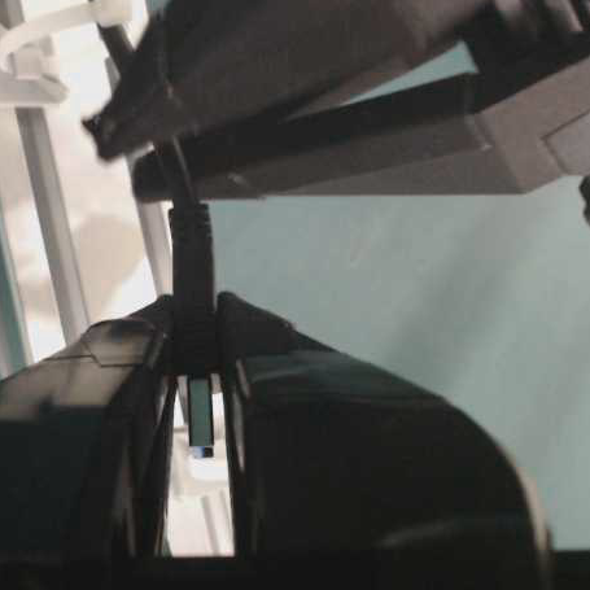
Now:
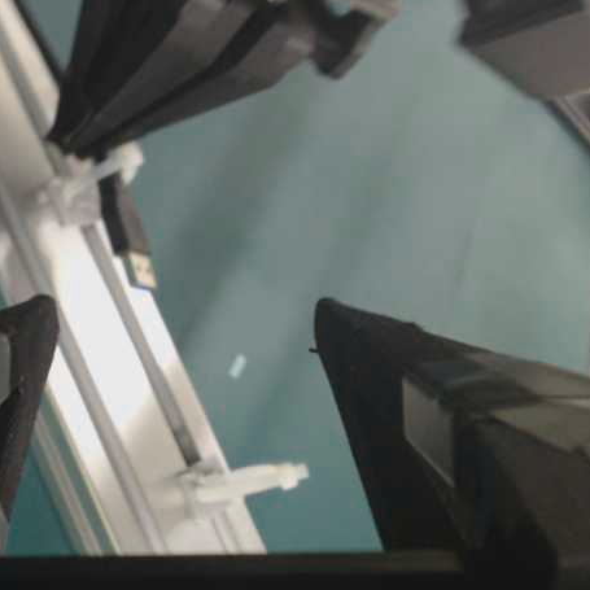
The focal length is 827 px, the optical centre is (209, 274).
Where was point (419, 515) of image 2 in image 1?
on the gripper
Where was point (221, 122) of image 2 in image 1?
[400, 290]
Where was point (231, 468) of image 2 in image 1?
out of view
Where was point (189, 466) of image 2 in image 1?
out of view
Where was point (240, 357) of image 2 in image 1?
out of view
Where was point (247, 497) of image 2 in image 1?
out of view
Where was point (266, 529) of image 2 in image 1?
out of view
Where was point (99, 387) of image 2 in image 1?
out of view
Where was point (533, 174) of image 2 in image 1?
out of view
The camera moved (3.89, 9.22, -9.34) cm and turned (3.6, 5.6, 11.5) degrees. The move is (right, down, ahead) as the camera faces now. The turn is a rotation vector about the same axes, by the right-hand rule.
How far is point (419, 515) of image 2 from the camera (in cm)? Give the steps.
In image 1: it moves with the camera, so can't triangulate
Depth ≈ 12.7 cm
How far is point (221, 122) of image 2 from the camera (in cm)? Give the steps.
In image 1: (400, 290)
Lens distortion: small
Without the rotation = (400, 290) rotated by (-3.6, -5.6, -11.5) degrees = (322, 311)
Parallax in y = 311 − 122 = 189 px
Pixels from centre = 311 − 274 = 37 px
Depth = (focal length × move down − pixels from centre × move ahead) ÷ parallax = (827 × 9.22 − 37 × (-9.34)) ÷ 189 = (7624.94 − (-345.58)) ÷ 189 = 7970.52 ÷ 189 = 42.2 cm
